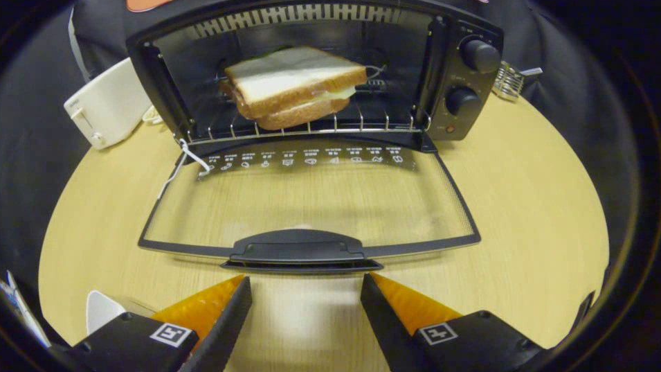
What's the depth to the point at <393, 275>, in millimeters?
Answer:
162 millimeters
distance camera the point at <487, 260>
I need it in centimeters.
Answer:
16.4 centimeters
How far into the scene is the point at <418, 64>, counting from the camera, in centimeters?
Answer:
17.3 centimeters
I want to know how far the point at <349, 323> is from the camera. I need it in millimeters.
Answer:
134 millimeters
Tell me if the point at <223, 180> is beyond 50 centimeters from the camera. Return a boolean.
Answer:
false
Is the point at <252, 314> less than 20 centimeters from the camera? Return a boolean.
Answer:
true
